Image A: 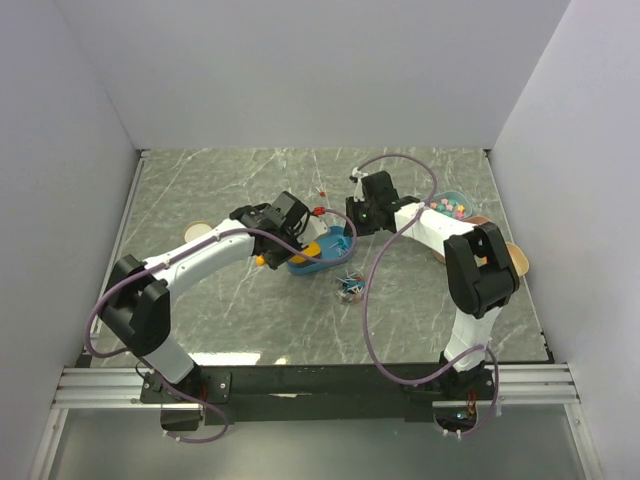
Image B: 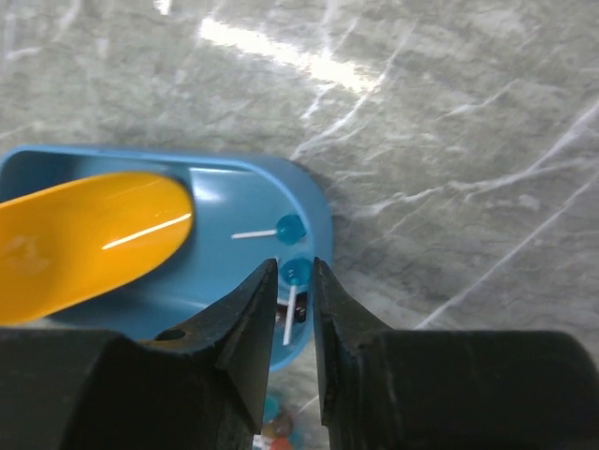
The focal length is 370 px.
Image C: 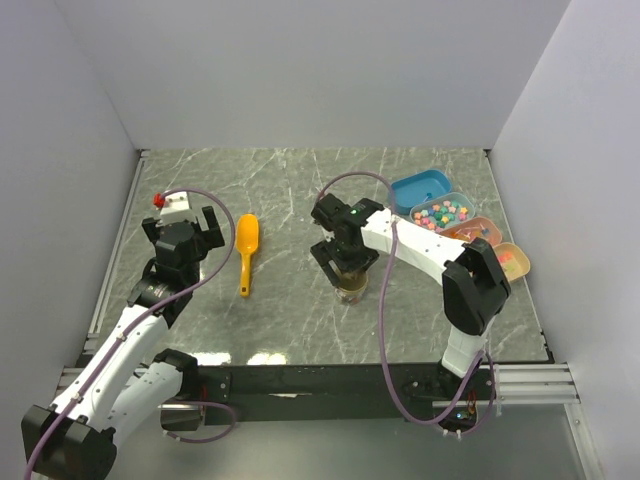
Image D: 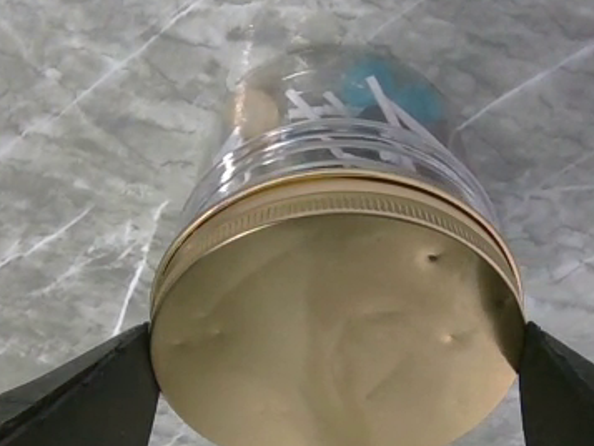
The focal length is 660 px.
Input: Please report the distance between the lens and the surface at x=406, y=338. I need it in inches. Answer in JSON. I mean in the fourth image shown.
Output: {"answer_in": 5.3}
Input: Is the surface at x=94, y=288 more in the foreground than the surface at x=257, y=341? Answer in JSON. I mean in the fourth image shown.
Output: {"answer": false}
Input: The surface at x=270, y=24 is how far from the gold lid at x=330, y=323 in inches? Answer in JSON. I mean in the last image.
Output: {"answer_in": 3.6}
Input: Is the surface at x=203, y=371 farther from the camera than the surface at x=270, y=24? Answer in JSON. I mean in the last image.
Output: {"answer": false}
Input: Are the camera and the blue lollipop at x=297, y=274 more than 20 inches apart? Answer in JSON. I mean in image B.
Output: {"answer": false}
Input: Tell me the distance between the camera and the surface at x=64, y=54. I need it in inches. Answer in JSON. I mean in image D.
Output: {"answer_in": 7.6}
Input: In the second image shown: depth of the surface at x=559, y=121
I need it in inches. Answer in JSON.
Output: {"answer_in": 5.9}
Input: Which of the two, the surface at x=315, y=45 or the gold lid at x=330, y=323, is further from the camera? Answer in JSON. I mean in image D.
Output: {"answer": "surface at x=315, y=45"}
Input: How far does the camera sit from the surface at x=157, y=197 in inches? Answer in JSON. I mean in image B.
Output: {"answer_in": 7.9}
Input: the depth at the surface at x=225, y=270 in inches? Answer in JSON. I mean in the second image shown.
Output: {"answer_in": 8.4}
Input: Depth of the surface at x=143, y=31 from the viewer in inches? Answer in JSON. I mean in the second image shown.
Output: {"answer_in": 7.8}
